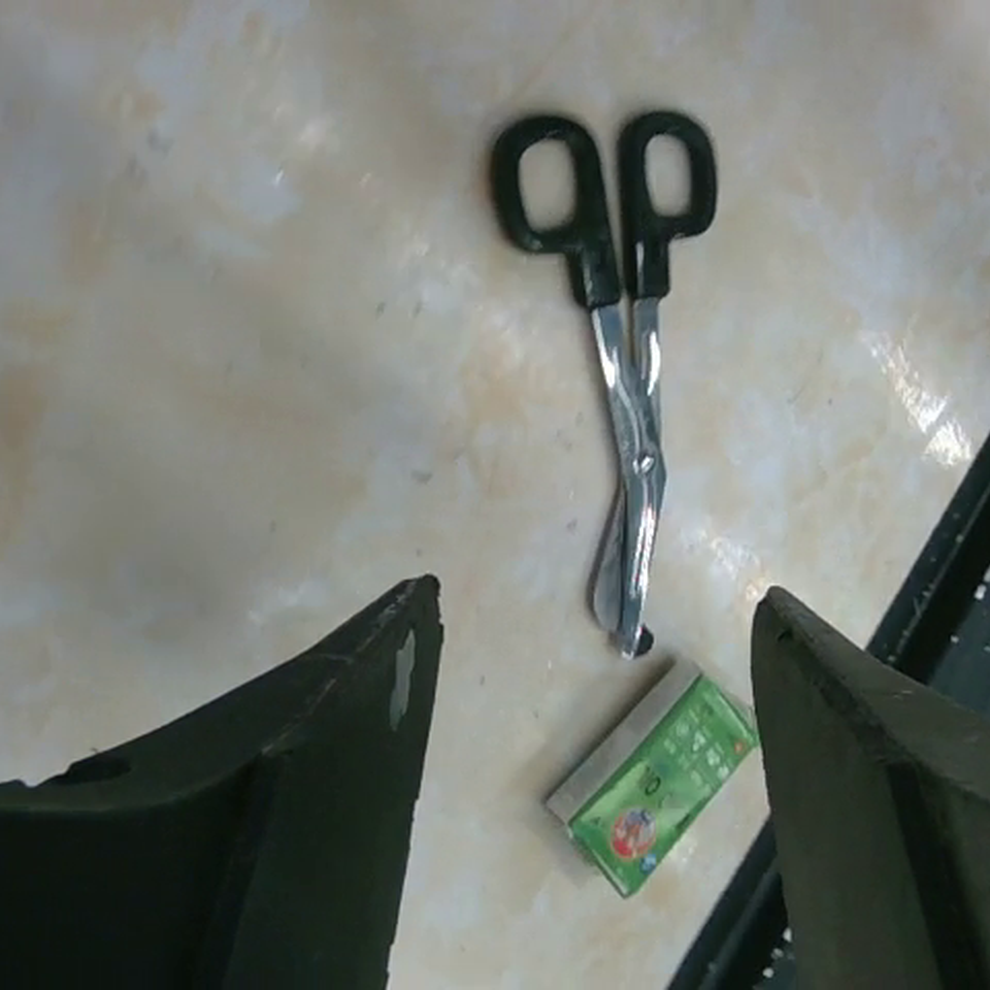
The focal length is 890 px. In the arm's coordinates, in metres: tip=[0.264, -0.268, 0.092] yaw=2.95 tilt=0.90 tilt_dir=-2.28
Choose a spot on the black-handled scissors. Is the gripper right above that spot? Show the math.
Black-handled scissors: at (619, 372)
Spot straight below the gripper: (415, 541)
Error right in the picture ≈ 0.057 m
Error up in the picture ≈ 0.041 m
Picture right, in the arm's axes = (cos(yaw), sin(yaw)) = (cos(2.95), sin(2.95)) = (-0.982, 0.190)
Picture up, in the arm's axes = (-sin(yaw), cos(yaw)) = (-0.190, -0.982)
Move = error right · picture right + error up · picture up = 0.057 · (-0.982, 0.190) + 0.041 · (-0.190, -0.982) = (-0.064, -0.029) m
New position = tip + move = (0.264, -0.268) + (-0.064, -0.029) = (0.200, -0.297) m
Length of the move = √((-0.064)² + (-0.029)²) = 0.070 m
Lined up (within 0.02 m)? 0.070 ≥ 0.02, so no
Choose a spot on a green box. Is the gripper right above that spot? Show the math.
Green box: at (654, 784)
Spot straight below the gripper: (415, 541)
Error right in the picture ≈ 0.063 m
Error up in the picture ≈ -0.072 m
Picture right, in the arm's axes = (cos(yaw), sin(yaw)) = (cos(2.95), sin(2.95)) = (-0.982, 0.190)
Picture up, in the arm's axes = (-sin(yaw), cos(yaw)) = (-0.190, -0.982)
Move = error right · picture right + error up · picture up = 0.063 · (-0.982, 0.190) + (-0.072) · (-0.190, -0.982) = (-0.048, 0.083) m
New position = tip + move = (0.264, -0.268) + (-0.048, 0.083) = (0.216, -0.185) m
Length of the move = √((-0.048)² + 0.083²) = 0.096 m
Lined up (within 0.02 m)? 0.096 ≥ 0.02, so no
